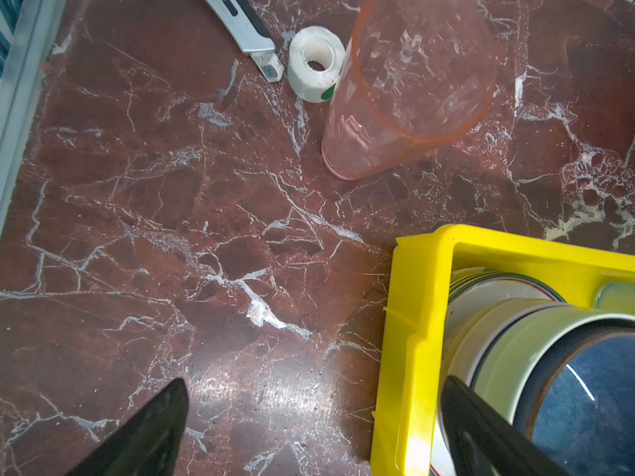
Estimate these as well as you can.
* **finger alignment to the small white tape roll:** 0.005 m to the right; 0.125 m up.
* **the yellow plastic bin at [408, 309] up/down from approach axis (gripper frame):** 0.063 m down.
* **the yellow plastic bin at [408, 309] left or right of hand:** Right.
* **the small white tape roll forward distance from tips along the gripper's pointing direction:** 0.235 m.
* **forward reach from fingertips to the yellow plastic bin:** 0.112 m.
